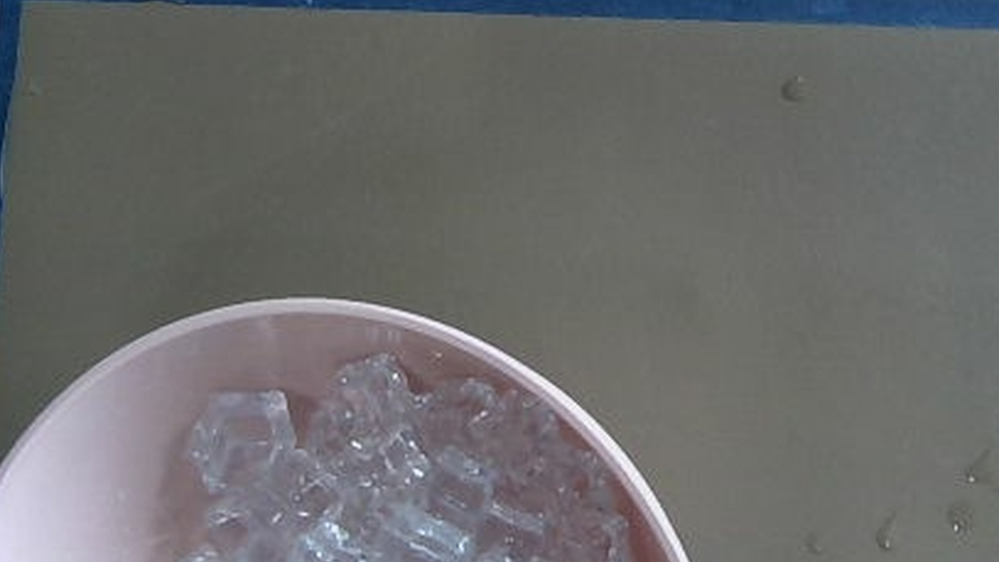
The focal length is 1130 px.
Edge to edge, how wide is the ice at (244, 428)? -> Probably around 3.2 cm.
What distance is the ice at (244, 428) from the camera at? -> The ice at (244, 428) sits about 33.6 cm away.
